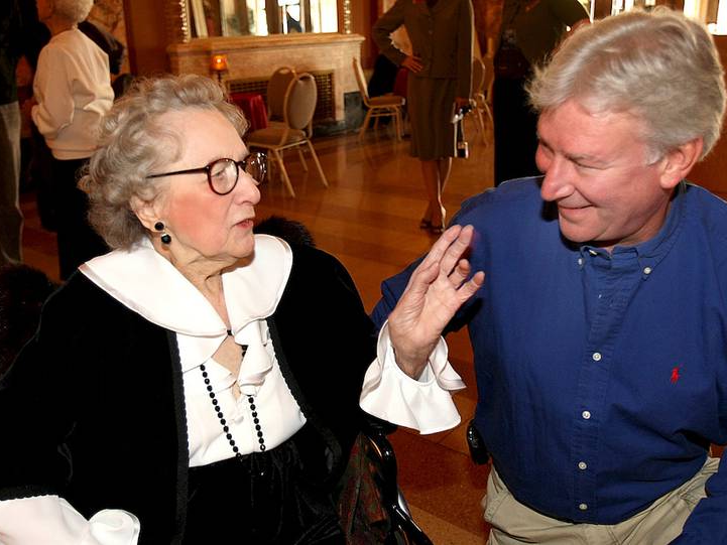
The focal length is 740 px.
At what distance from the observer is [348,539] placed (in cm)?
155

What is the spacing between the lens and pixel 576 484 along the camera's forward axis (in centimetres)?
149

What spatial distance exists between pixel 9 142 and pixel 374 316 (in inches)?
129

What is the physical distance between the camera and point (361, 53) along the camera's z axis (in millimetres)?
11039

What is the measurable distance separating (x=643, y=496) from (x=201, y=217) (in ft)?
3.47

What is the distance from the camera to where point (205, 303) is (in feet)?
5.09

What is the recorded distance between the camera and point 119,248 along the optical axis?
1629 mm

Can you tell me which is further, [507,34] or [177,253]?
[507,34]

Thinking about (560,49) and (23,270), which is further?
(23,270)

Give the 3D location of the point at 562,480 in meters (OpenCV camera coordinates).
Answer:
(0.40, 0.42, 1.50)

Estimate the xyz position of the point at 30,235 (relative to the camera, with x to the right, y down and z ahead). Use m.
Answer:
(-2.61, -0.29, 5.82)

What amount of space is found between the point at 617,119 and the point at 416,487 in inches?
67.7

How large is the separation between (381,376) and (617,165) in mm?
628

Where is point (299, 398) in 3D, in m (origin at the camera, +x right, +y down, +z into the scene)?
(-0.14, 0.28, 1.62)

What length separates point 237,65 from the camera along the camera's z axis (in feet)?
30.6

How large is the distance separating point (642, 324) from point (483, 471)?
56.8 inches

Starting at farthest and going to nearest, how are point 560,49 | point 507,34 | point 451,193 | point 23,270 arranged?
point 451,193
point 507,34
point 23,270
point 560,49

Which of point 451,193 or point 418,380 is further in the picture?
point 451,193

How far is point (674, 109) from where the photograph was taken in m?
1.26

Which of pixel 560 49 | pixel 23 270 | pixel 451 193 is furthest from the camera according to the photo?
pixel 451 193

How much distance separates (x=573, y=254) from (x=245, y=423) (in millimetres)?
762

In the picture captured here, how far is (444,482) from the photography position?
264 centimetres

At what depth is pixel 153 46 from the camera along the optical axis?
341 inches
